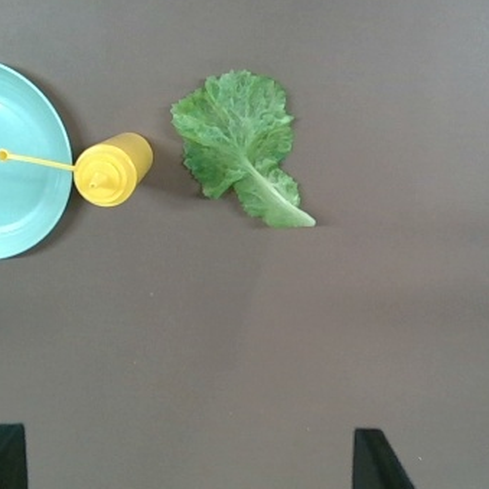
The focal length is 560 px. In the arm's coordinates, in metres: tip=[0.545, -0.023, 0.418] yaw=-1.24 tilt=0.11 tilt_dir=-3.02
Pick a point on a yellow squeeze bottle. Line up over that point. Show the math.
Yellow squeeze bottle: pixel (110, 169)
Going straight down, the gripper lands at: (225, 205)
Gap right in the image ≈ -0.081 m
Gap up in the image ≈ 0.054 m
Image right, in the arm's axes = (cos(yaw), sin(yaw)) = (cos(-1.24), sin(-1.24)) = (0.325, -0.946)
Image up, in the arm's axes = (-sin(yaw), cos(yaw)) = (0.946, 0.325)
Move = gap right × image right + gap up × image up = -0.081 × (0.325, -0.946) + 0.054 × (0.946, 0.325) = (0.025, 0.094) m
Goal = tip + move = (0.545, -0.023) + (0.025, 0.094) = (0.570, 0.071) m
Length of the move = √(0.025² + 0.094²) = 0.097 m
Lined up before the move (within 0.02 m)? 0.097 ≥ 0.02, so no
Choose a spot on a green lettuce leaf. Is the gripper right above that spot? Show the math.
Green lettuce leaf: pixel (232, 123)
Going straight down, the gripper lands at: (225, 205)
Gap right in the image ≈ 0.009 m
Gap up in the image ≈ 0.084 m
Image right, in the arm's axes = (cos(yaw), sin(yaw)) = (cos(-1.24), sin(-1.24)) = (0.325, -0.946)
Image up, in the arm's axes = (-sin(yaw), cos(yaw)) = (0.946, 0.325)
Move = gap right × image right + gap up × image up = 0.009 × (0.325, -0.946) + 0.084 × (0.946, 0.325) = (0.082, 0.019) m
Goal = tip + move = (0.545, -0.023) + (0.082, 0.019) = (0.627, -0.004) m
Length of the move = √(0.082² + 0.019²) = 0.084 m
Lined up (within 0.02 m)? 0.084 ≥ 0.02, so no
